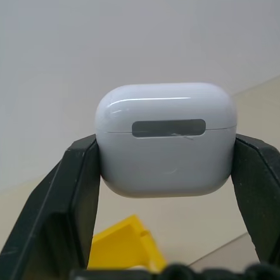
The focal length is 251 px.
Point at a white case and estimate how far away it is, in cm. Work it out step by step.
Pixel: (165, 138)
Endpoints: (97, 142), (235, 138)
Apparent size = √((235 - 97)² + (142 - 138)²) = 138 px
Physical size ≈ 4.8 cm
Depth = focal length · physical size / apparent size = 251 · 4.8 / 138 = 8.7 cm
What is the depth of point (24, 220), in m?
0.061
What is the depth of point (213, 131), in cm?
8.2
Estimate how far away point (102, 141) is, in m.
0.086
